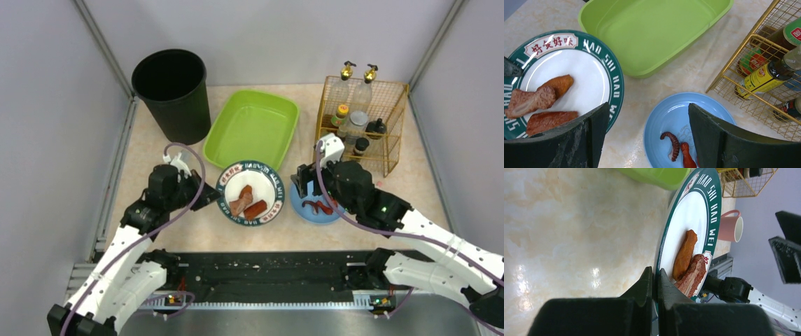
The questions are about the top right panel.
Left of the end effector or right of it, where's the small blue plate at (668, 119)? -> Right
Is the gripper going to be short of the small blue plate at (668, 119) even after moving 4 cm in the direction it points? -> Yes
